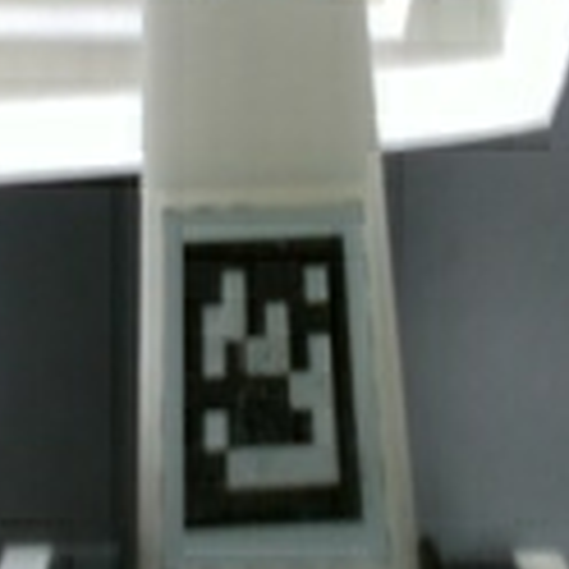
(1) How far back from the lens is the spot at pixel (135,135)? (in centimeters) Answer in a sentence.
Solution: The z-distance from the camera to the spot at pixel (135,135) is 20.8 cm.
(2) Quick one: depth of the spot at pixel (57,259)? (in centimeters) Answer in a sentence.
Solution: In camera coordinates, the spot at pixel (57,259) has a depth of 28.5 cm.
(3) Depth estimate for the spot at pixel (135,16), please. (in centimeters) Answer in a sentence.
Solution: The z-distance from the camera to the spot at pixel (135,16) is 18.7 cm.
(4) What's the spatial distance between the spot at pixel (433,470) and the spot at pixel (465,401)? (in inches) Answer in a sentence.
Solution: Measured in 3D, the distance from the spot at pixel (433,470) to the spot at pixel (465,401) is 1.7 in.
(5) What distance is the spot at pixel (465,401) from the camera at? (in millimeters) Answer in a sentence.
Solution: The estimated depth of the spot at pixel (465,401) from the camera is 368 mm.
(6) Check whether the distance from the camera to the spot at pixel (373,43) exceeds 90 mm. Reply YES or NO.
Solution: YES
